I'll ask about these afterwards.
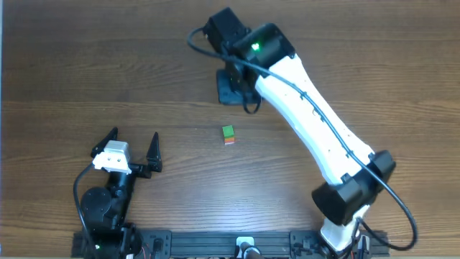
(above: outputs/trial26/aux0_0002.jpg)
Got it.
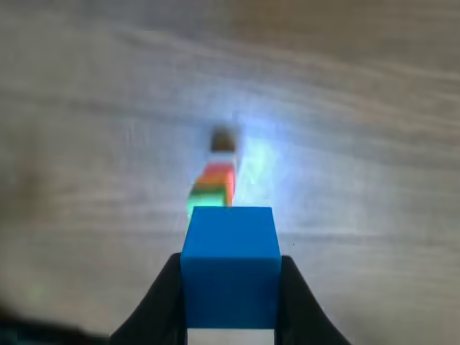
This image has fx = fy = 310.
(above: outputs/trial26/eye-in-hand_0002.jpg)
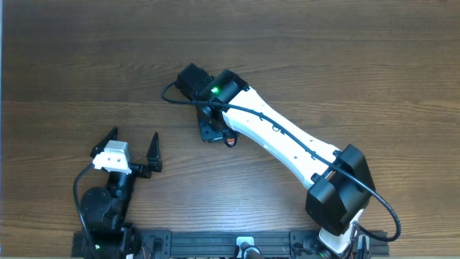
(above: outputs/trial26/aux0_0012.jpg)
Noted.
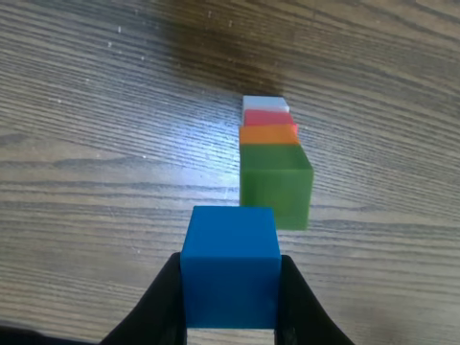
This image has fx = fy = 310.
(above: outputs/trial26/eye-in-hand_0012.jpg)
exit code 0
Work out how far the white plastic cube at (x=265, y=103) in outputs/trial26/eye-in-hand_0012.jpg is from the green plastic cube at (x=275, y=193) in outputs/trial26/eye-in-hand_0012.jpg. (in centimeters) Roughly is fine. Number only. 9
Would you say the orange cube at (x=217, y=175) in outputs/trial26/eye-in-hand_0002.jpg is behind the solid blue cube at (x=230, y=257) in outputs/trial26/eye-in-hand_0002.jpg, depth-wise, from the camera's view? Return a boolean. true
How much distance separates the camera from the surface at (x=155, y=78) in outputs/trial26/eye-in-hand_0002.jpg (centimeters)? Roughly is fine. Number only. 29
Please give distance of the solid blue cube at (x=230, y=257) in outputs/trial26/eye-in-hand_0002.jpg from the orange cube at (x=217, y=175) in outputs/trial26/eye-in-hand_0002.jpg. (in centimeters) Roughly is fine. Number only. 18
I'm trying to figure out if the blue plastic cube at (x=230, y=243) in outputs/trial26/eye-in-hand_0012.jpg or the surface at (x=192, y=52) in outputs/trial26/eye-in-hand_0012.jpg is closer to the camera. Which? blue plastic cube at (x=230, y=243) in outputs/trial26/eye-in-hand_0012.jpg
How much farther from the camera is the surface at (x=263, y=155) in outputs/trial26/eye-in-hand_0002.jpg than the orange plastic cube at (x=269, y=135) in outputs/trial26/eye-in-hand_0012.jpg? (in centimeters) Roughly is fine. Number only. 16
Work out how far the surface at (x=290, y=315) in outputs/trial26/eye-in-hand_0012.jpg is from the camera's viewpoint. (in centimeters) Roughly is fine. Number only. 7
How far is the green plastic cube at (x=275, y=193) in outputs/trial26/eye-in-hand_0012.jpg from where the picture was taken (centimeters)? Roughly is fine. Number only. 11
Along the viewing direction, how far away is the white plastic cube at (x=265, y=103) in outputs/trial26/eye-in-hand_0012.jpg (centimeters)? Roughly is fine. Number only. 19
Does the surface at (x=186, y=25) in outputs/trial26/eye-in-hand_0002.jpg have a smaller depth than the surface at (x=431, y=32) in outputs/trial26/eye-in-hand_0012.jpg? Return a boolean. false
